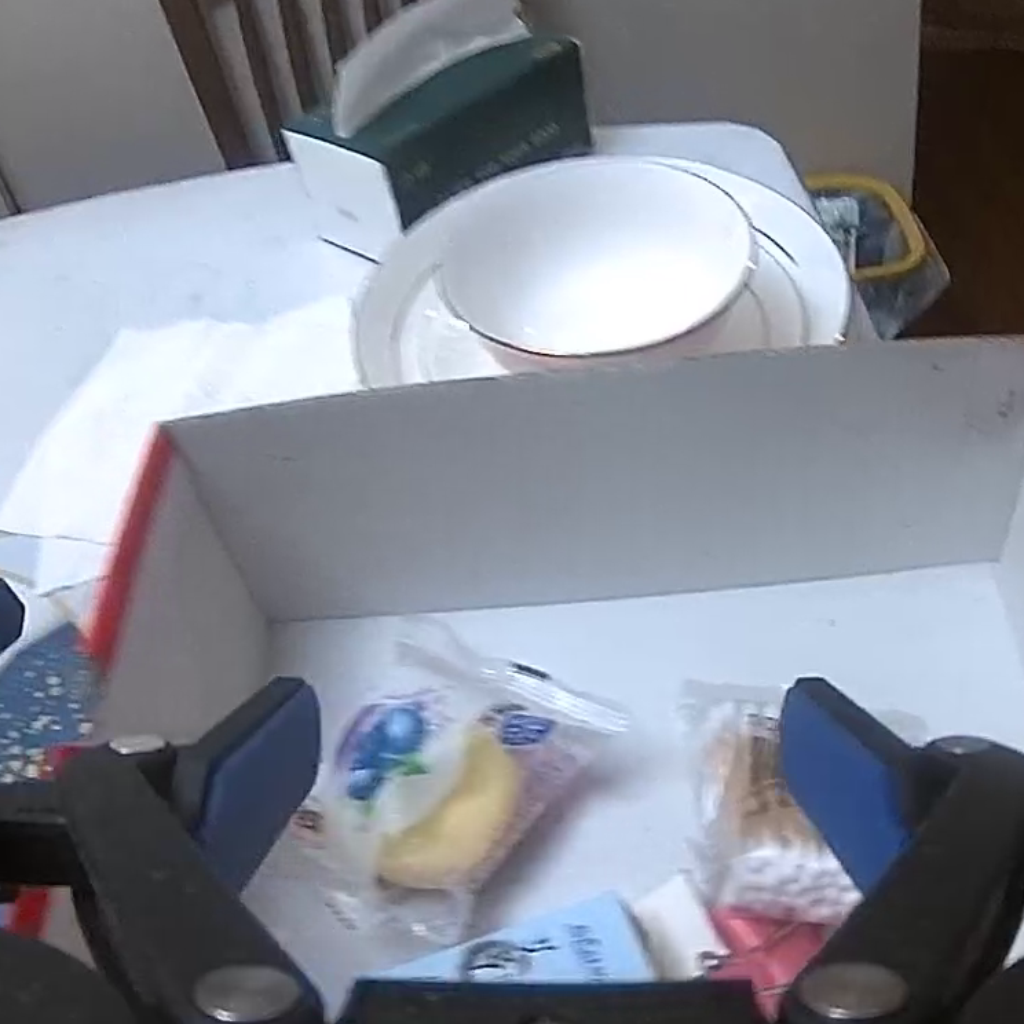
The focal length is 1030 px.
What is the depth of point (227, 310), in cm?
53.5
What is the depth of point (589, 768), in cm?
32.4
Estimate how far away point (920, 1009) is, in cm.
5.3
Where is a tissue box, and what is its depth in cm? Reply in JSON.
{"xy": [496, 112], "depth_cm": 51.5}
